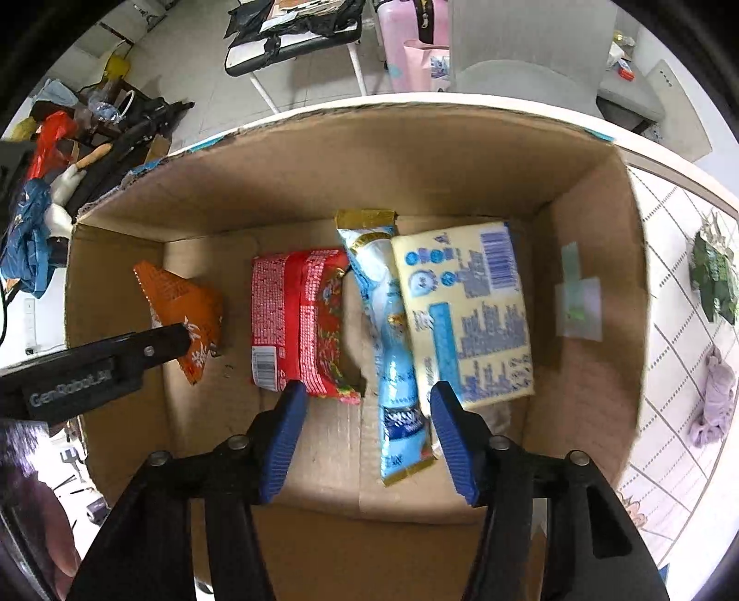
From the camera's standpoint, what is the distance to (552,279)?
0.138 metres

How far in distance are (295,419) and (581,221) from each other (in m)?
0.153

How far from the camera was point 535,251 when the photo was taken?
0.159 metres

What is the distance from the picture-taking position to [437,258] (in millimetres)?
128

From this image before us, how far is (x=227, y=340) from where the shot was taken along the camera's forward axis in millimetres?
202

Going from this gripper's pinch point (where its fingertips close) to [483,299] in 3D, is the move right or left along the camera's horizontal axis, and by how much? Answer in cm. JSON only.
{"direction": "right", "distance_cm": 5.4}

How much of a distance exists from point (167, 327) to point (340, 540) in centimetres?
18.6

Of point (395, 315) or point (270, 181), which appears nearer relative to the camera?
point (270, 181)

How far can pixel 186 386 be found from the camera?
21.3cm

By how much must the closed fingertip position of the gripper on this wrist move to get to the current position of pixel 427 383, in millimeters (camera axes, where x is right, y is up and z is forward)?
(28, 3, 4)

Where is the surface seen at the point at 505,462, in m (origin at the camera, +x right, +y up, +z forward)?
(0.038, -0.041, 0.064)

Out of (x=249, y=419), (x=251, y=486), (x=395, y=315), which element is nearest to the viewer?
(x=251, y=486)

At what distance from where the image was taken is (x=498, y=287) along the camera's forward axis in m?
0.124

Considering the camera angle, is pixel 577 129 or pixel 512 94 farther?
pixel 512 94

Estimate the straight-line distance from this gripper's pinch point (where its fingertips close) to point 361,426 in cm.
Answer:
7.2

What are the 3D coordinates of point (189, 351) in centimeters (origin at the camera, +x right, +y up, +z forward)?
(-10.6, -2.2, 14.6)

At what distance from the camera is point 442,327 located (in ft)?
0.423

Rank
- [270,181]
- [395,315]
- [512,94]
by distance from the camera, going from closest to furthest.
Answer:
[270,181], [395,315], [512,94]

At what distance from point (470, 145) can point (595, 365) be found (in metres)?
0.108

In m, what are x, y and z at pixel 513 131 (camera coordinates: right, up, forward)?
(0.054, 0.066, 0.078)

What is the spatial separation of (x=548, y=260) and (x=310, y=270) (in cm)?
14.1

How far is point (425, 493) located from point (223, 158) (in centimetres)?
24.1

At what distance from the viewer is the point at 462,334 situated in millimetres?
127

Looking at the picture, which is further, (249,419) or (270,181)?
(249,419)

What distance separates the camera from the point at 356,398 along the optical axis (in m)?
0.177

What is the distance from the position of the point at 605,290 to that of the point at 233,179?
179 millimetres

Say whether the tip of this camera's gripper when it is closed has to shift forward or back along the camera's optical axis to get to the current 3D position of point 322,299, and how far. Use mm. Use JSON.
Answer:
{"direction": "forward", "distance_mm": 35}
